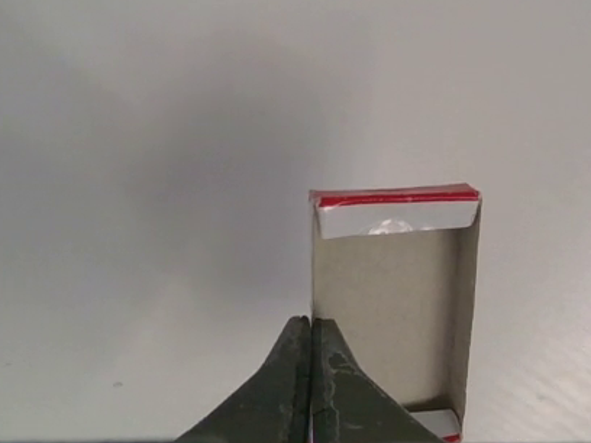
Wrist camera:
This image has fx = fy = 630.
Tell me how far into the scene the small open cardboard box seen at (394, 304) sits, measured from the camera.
149 millimetres
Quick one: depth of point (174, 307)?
194 millimetres
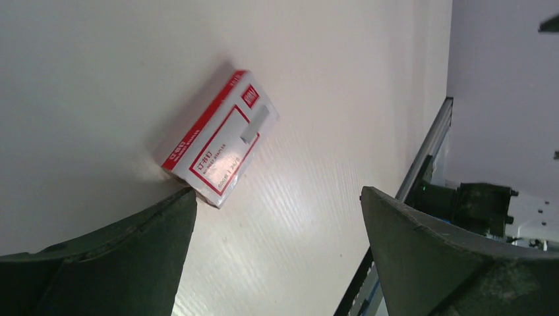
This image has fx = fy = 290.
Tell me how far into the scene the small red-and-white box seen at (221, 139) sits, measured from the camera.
147 millimetres
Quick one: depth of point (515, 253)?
62 millimetres
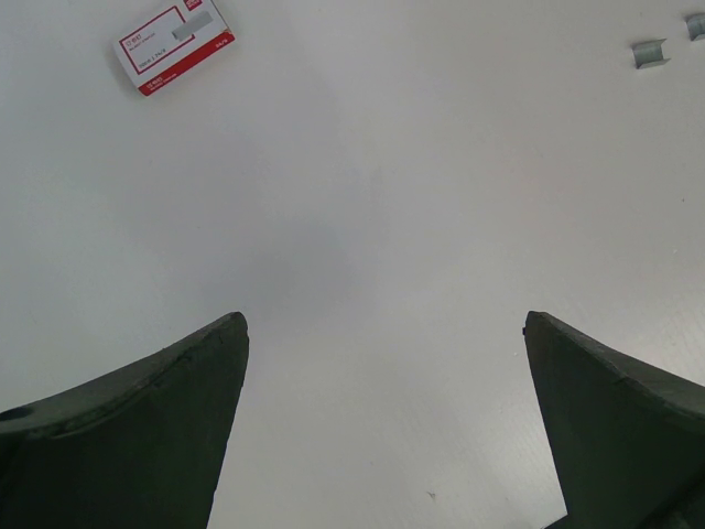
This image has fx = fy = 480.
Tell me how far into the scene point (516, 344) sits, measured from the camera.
277 millimetres
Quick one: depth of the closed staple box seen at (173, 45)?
305 millimetres
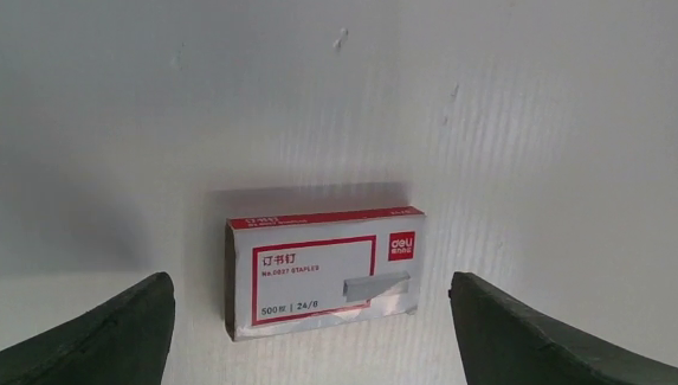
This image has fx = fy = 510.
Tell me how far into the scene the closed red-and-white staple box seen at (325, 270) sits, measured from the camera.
164 millimetres
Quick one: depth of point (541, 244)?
222 millimetres
